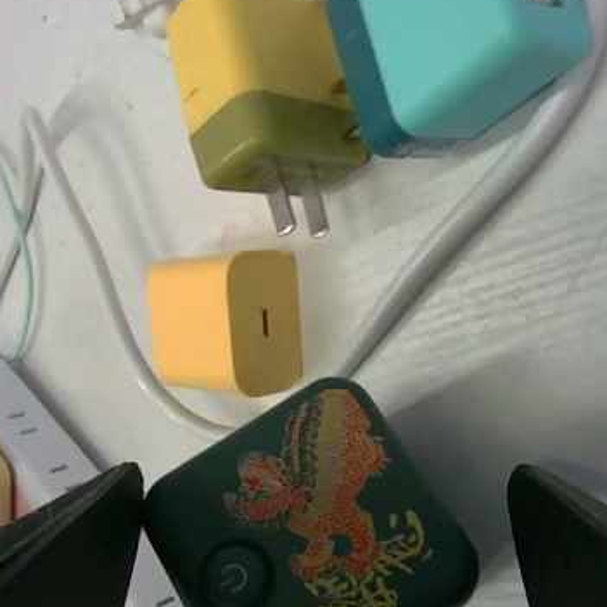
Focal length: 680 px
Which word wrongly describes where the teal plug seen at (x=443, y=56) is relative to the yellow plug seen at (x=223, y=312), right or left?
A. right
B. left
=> B
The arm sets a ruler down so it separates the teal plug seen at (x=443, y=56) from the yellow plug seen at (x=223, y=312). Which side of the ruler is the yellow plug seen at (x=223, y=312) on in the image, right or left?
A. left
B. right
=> A
